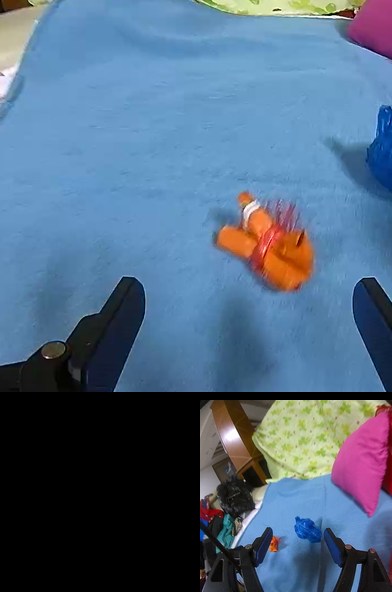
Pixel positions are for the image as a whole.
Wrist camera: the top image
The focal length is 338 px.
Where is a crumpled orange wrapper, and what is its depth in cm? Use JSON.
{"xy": [266, 248], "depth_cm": 20.7}
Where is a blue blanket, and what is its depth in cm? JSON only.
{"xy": [149, 125], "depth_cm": 33.5}
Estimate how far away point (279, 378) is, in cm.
17.0
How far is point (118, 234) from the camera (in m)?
0.239
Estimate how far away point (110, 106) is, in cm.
36.2
